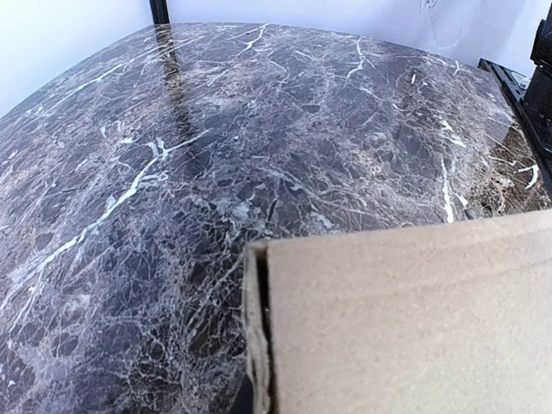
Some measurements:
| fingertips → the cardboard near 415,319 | 66 millimetres |
